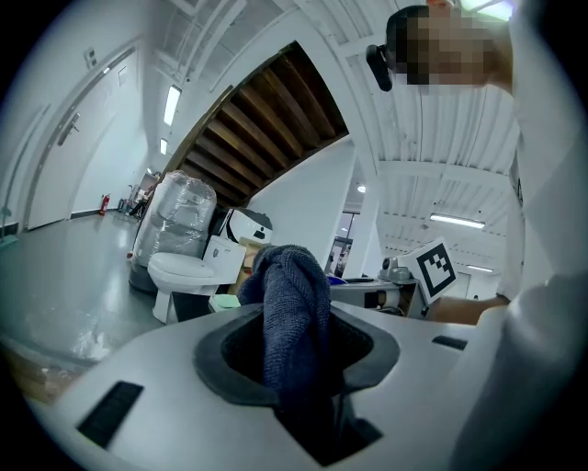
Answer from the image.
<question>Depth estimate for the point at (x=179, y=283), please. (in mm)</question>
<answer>approx. 674 mm</answer>
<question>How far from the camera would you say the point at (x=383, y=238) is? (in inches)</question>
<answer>approx. 183.0 in</answer>
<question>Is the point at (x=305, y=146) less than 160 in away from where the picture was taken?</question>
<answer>yes</answer>
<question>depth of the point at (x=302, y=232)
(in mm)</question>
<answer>approx. 1557 mm</answer>
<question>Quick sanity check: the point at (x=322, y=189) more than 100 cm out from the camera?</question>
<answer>yes</answer>
